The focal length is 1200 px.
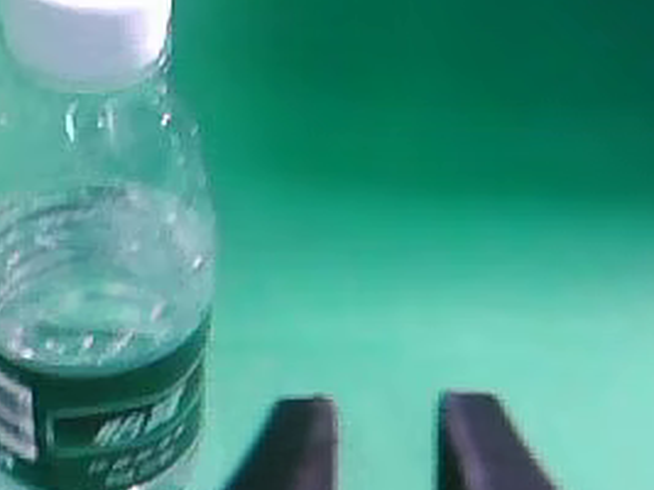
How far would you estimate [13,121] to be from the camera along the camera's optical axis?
24.7 cm

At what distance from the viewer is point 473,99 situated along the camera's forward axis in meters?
0.50

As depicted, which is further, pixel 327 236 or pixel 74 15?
pixel 327 236

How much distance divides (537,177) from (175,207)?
236 millimetres

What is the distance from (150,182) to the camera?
258 millimetres

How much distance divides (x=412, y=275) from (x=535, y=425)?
71 mm

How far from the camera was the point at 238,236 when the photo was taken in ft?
1.41

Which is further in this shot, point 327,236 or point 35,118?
point 327,236

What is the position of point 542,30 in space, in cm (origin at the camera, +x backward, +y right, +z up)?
(-54.4, 9.9, 9.8)

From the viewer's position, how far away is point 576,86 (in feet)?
1.70

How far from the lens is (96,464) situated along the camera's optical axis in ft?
1.00

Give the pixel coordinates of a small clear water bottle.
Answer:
(84, 268)

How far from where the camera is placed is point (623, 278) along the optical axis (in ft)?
1.44

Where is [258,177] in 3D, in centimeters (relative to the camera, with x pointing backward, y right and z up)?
(-45.3, -2.6, 2.5)

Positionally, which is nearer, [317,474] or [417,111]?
[317,474]

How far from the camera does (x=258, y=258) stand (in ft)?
1.39

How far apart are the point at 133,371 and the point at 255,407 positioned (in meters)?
0.10

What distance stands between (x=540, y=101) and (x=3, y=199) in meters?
0.30
